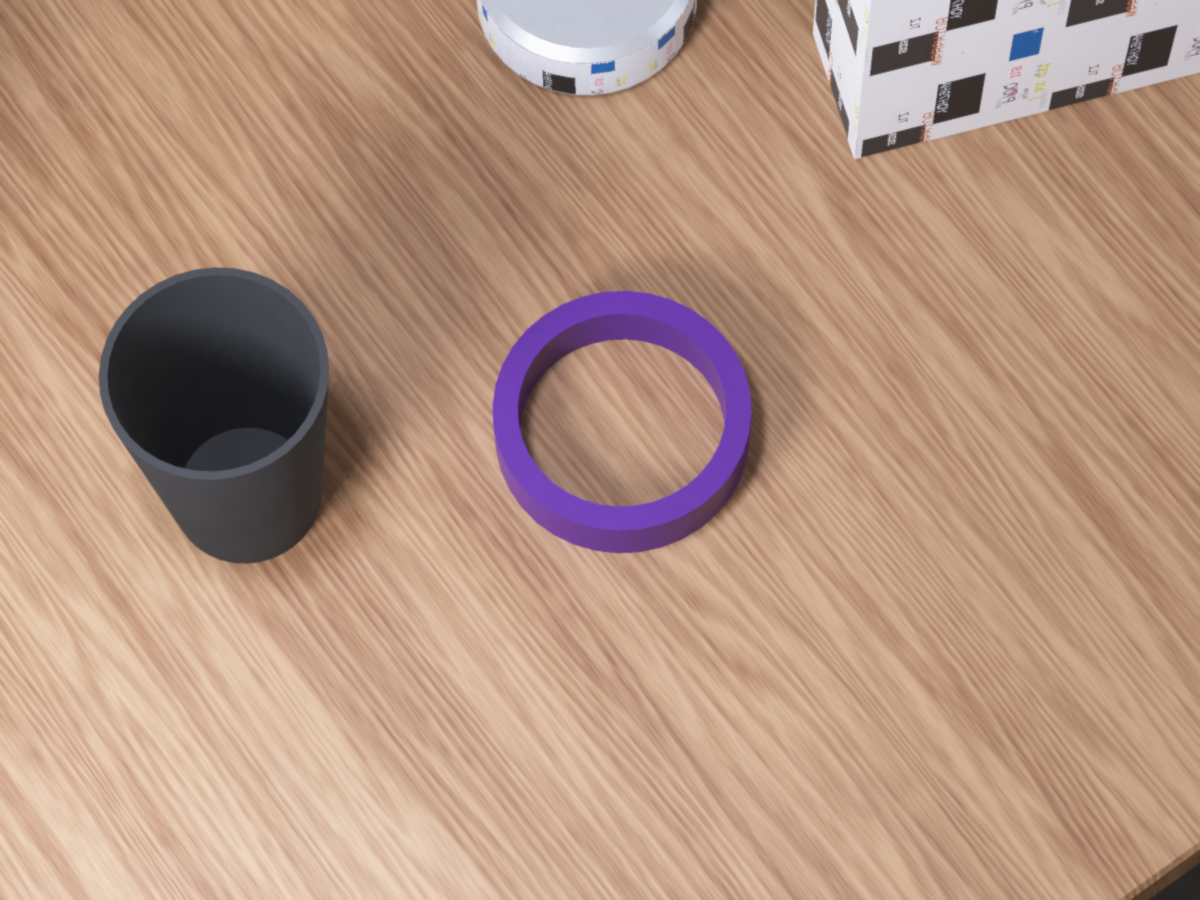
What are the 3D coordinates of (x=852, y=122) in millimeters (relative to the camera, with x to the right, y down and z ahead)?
(95, -123, 1464)

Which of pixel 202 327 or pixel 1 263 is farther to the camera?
pixel 1 263

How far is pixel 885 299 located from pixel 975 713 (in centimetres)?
16.5

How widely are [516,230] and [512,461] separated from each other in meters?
0.106

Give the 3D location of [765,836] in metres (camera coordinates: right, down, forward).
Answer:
(0.059, 0.137, 1.383)

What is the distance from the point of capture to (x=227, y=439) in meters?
1.438

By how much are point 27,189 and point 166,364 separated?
0.460 feet

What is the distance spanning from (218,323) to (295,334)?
0.033 meters

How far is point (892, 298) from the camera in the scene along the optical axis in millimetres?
1460

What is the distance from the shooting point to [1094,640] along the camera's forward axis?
140.9 centimetres

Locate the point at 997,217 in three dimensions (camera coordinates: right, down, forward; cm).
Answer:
(15.0, -8.8, 147.2)

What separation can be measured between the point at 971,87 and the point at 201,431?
31.3cm

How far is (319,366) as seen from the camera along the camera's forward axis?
1333 millimetres

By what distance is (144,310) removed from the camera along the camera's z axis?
52.85 inches

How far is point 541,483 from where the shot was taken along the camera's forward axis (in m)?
1.409

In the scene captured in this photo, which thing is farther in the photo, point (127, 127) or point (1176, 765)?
point (127, 127)

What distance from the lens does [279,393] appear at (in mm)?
1408

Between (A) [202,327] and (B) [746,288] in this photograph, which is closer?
(A) [202,327]

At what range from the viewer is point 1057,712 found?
1399 millimetres

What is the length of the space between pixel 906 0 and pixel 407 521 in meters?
0.263

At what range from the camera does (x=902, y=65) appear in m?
1.418
